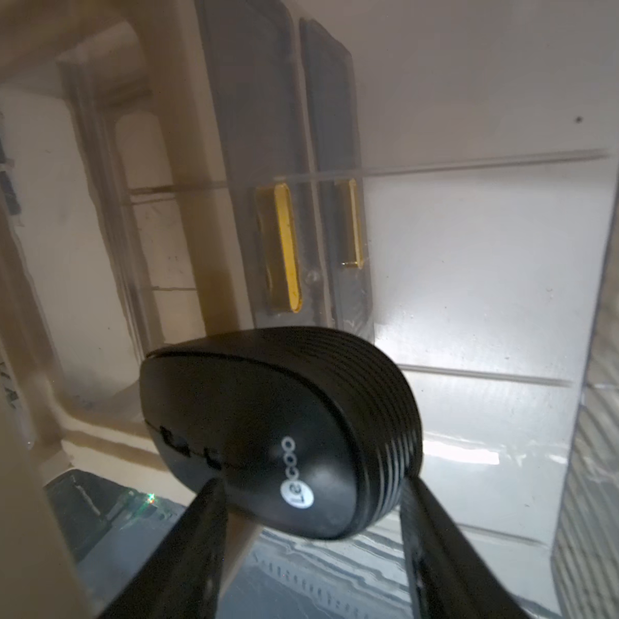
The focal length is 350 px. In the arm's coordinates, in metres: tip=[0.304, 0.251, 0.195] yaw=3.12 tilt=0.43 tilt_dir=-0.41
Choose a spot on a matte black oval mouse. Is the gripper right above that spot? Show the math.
Matte black oval mouse: pixel (278, 423)
Where the gripper would land: (320, 480)
Gap right in the image ≈ -0.016 m
Gap up in the image ≈ 0.012 m
Image right, in the arm's axes = (cos(yaw), sin(yaw)) = (cos(3.12), sin(3.12)) = (-1.000, 0.022)
Image up, in the arm's axes = (-sin(yaw), cos(yaw)) = (-0.022, -1.000)
Move = gap right × image right + gap up × image up = -0.016 × (-1.000, 0.022) + 0.012 × (-0.022, -1.000) = (0.016, -0.012) m
Target = tip + move = (0.304, 0.251) + (0.016, -0.012) = (0.320, 0.239) m
Distance to move = √(0.016² + (-0.012)²) = 0.02000 m
Lined up (within 0.02 m)? 0.02000 ≥ 0.02, so no
